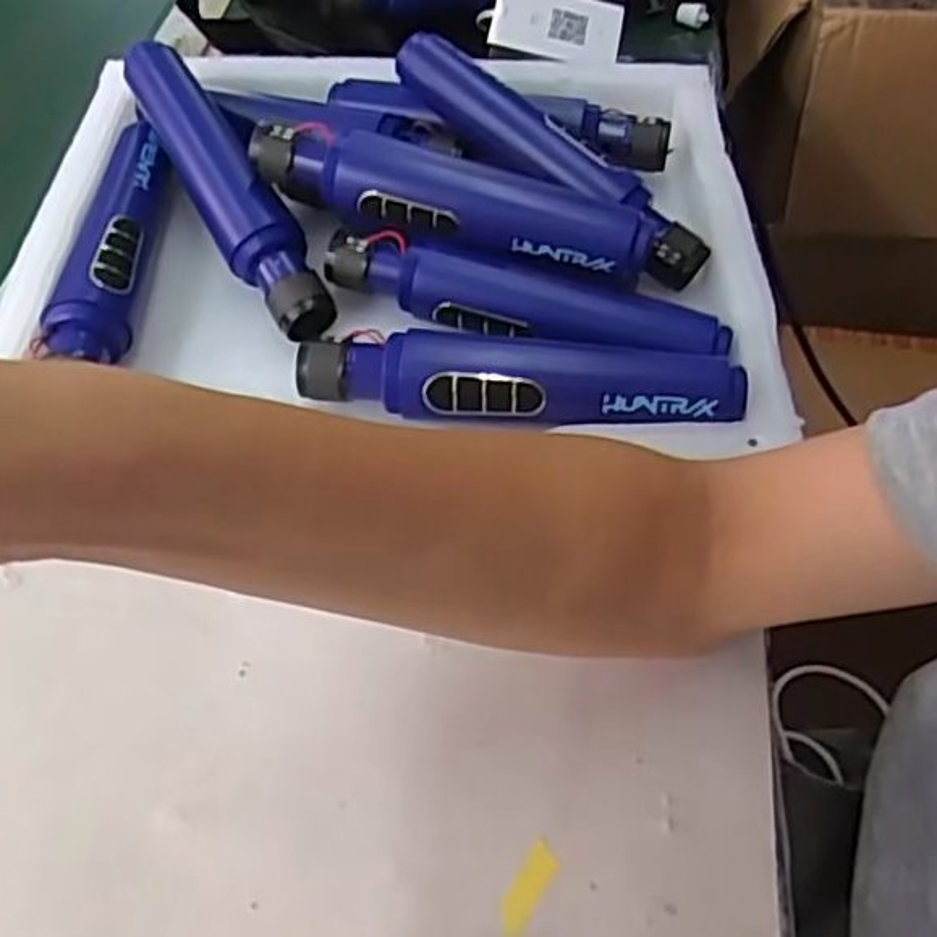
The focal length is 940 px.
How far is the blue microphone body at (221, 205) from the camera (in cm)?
46.8
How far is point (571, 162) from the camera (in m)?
0.465
